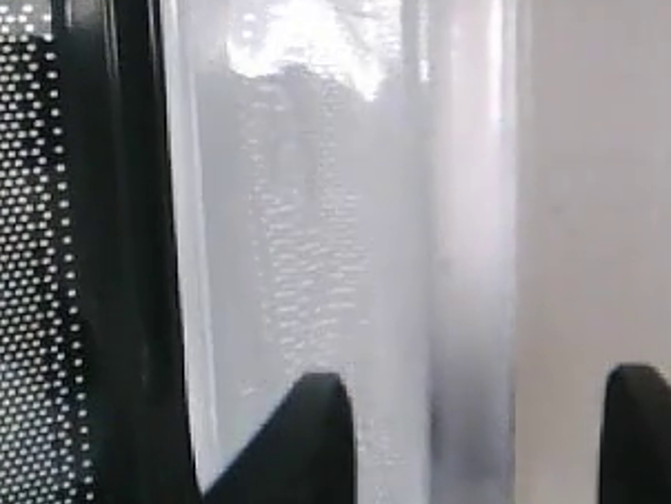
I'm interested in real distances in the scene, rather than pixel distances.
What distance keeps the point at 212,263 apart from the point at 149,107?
0.040m

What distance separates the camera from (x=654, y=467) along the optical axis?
9.3 cm

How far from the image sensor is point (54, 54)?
254 mm

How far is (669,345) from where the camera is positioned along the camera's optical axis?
18.4cm

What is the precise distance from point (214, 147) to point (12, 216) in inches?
1.88

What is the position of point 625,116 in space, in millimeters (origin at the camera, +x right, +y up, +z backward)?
(50, 23, -184)

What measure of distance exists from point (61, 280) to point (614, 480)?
187 mm

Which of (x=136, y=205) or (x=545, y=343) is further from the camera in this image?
(x=136, y=205)

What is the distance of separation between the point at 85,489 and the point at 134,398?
0.99 inches

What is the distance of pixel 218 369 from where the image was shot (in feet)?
0.898

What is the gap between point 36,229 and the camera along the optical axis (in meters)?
0.265

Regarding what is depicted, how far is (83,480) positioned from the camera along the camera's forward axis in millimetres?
286

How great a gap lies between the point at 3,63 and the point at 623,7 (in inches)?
5.58

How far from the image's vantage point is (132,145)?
26.5 centimetres

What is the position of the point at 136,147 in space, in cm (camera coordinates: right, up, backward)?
(-4.6, 2.5, -26.5)

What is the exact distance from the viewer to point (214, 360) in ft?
0.899

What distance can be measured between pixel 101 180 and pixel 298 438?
17.5cm

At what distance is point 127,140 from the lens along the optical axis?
0.867 feet

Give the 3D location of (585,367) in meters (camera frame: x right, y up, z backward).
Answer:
(0.048, -0.022, -0.209)
